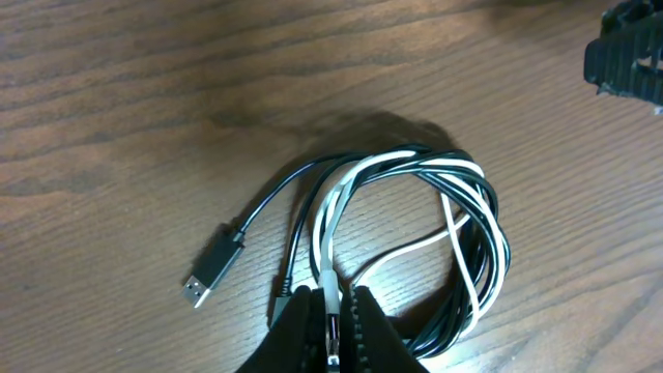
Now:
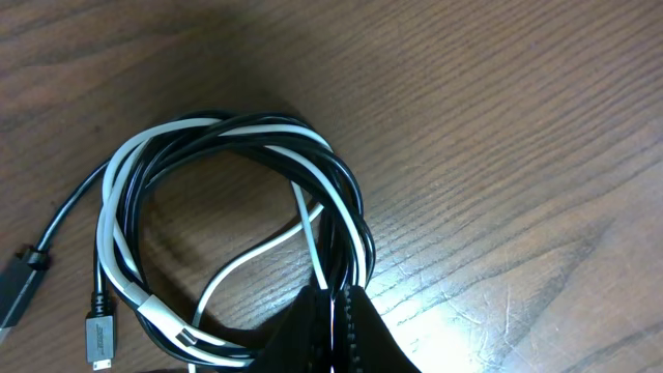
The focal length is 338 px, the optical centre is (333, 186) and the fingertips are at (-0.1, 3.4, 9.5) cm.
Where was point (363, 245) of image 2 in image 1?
[502, 243]
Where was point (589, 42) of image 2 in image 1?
out of view
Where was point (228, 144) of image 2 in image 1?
[418, 169]
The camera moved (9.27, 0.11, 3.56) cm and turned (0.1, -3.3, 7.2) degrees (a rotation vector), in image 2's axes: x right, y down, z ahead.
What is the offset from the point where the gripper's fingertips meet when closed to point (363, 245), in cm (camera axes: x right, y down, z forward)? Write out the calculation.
Same point in image 1: (502, 243)
Lens distortion: small
Corrected for the turn = (502, 243) rotated by (-0.1, 3.3, -7.2) degrees = (533, 222)
Shift in x = 533 - 363 = 170 px
Pixels from centre = 533 - 333 = 200 px
Depth = (focal length * move right - pixels from centre * move ahead) / shift = (338 * 9.27 - 200 * 3.56) / 170 = (3133.26 - 712) / 170 = 2421.26 / 170 = 14.2 cm
Right of the camera = (x - centre x) * depth / focal length = (363 - 333) * 14.2 / 338 = 1.3 cm
Down from the camera = (y - centre y) * depth / focal length = (245 - 186) * 14.2 / 338 = 2.5 cm
From the fingertips = (right, down, depth) - fingertips = (1.3, 2.5, 14.2) - (-0.1, 3.4, 9.5) = (1.4, -0.9, 4.7) cm
If I closed now, would that point be between the fingertips? no
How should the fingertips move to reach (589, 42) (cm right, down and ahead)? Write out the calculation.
Same point in image 1: out of view, so can't triangulate
Depth: about 16.7 cm
Right of the camera: about 12.9 cm
Down from the camera: about -7.2 cm
From the fingertips = (right, down, depth) - fingertips = (12.9, -7.2, 16.7) - (-0.1, 3.4, 9.5) = (13.0, -10.6, 7.2) cm
If I closed now, would that point be between the fingertips? no
